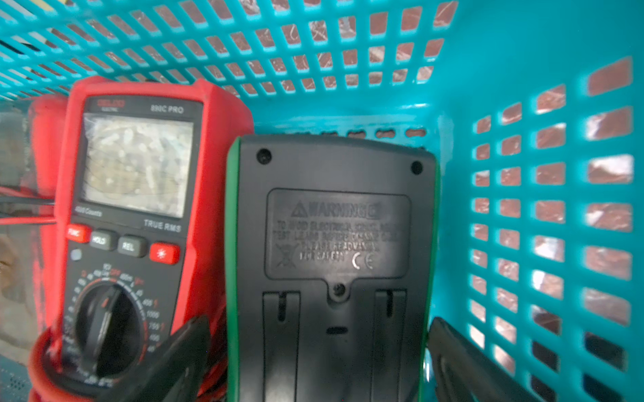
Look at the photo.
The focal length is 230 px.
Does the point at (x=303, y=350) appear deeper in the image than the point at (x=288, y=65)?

No.

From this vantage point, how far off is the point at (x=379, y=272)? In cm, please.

8.7 centimetres.

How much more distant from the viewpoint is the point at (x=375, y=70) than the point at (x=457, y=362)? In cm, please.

4.5 centimetres.

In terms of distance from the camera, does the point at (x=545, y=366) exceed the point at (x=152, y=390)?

Yes.

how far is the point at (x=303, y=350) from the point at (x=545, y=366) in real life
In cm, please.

10.2 centimetres.

